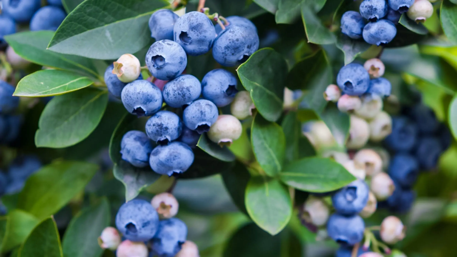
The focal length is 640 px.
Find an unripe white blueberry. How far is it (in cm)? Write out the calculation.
Location: (225, 130)
Opposite edges: (209, 139), (239, 121)
Apparent size = √((239 - 209)² + (139 - 121)²) = 35 px
Physical size ≈ 1.1 cm
Distance from the camera = focal length × physical size / apparent size = 640 × 1.1 / 35 = 20.1 cm
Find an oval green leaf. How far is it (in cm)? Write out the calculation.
Location: (70, 118)
Opposite edges: (34, 142), (107, 92)
Apparent size = √((107 - 34)² + (142 - 92)²) = 88 px
Physical size ≈ 3.1 cm
Distance from the camera = focal length × physical size / apparent size = 640 × 3.1 / 88 = 22.5 cm
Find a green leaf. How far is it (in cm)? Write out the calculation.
Location: (45, 57)
Opposite edges: (6, 35), (98, 74)
Apparent size = √((98 - 6)² + (74 - 35)²) = 100 px
Physical size ≈ 3.6 cm
Distance from the camera = focal length × physical size / apparent size = 640 × 3.6 / 100 = 23.0 cm
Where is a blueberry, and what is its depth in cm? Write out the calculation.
Location: (235, 45)
Opposite edges: (214, 57), (256, 33)
Apparent size = √((256 - 214)² + (57 - 33)²) = 48 px
Physical size ≈ 1.6 cm
Distance from the camera = focal length × physical size / apparent size = 640 × 1.6 / 48 = 21.3 cm
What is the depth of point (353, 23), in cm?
20.9
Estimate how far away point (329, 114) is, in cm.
23.1
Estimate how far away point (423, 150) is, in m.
0.289
